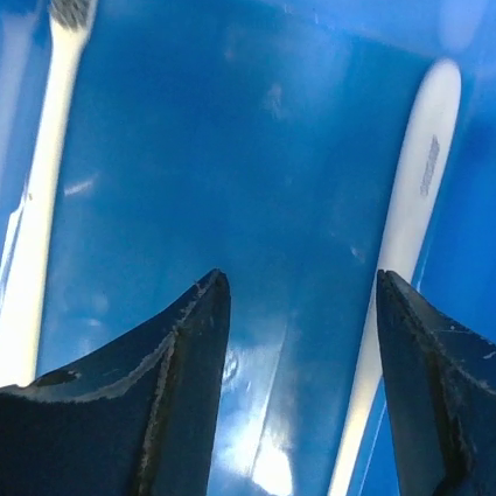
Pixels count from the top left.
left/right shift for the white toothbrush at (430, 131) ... 4.1 cm right
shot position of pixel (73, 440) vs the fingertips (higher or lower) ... lower
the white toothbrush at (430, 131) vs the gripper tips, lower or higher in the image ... higher
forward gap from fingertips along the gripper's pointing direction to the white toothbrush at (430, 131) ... 4.6 cm
